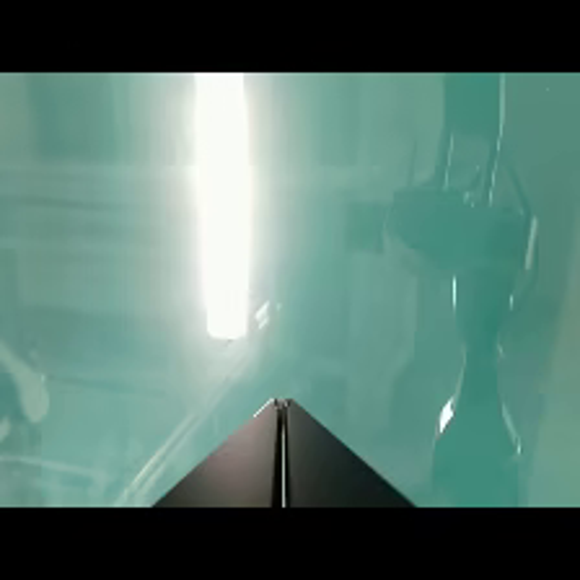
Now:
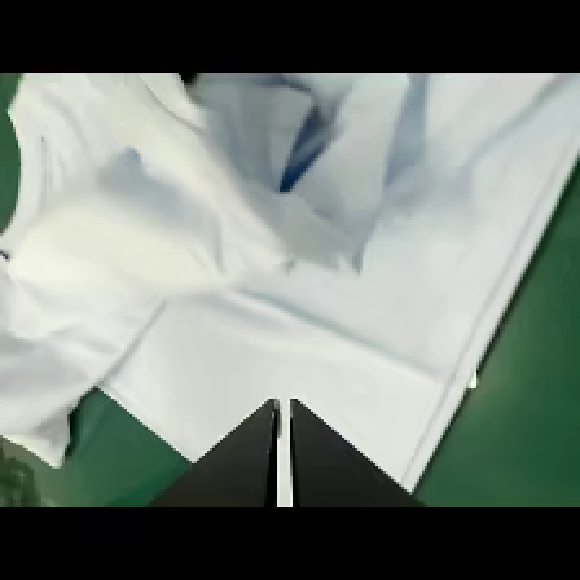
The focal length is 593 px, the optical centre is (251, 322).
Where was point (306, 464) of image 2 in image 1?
on the gripper
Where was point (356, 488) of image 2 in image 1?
on the gripper
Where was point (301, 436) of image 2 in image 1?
on the gripper
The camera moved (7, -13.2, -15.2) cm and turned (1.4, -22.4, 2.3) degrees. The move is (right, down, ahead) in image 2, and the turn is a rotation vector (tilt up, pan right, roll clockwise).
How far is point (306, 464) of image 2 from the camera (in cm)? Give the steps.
Match in image 1: it moves with the camera, so can't triangulate
Depth by eye ≈ 12.6 cm
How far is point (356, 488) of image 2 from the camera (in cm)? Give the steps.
Match in image 1: it moves with the camera, so can't triangulate
Depth by eye ≈ 11.0 cm
